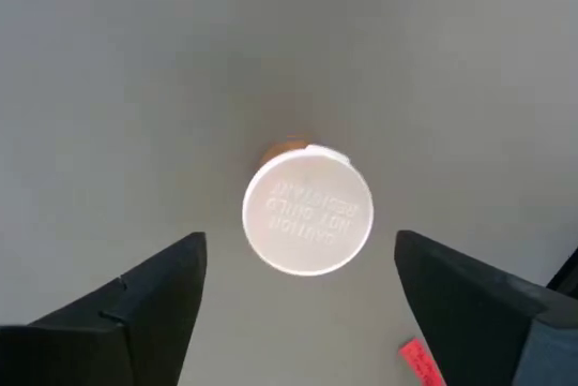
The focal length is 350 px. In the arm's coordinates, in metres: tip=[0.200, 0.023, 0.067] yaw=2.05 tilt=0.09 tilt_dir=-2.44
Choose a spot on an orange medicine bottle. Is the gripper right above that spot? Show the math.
Orange medicine bottle: pixel (307, 214)
Spot straight below the gripper: (308, 237)
Gap right in the picture: about 0.000 m
Gap up in the picture: about 0.008 m
Picture right, in the arm's axes = (cos(yaw), sin(yaw)) = (cos(2.05), sin(2.05)) = (-0.461, 0.887)
Picture up, in the arm's axes = (-sin(yaw), cos(yaw)) = (-0.887, -0.461)
Move = gap right * picture right + gap up * picture up = 0.000 * (-0.461, 0.887) + 0.008 * (-0.887, -0.461) = (-0.007, -0.004) m
Target = tip + move = (0.200, 0.023) + (-0.007, -0.004) = (0.193, 0.019) m
Length of the move = sqrt((-0.007)^2 + (-0.004)^2) = 0.008 m
Lined up (within 0.02 m)? 0.008 < 0.02, so yes
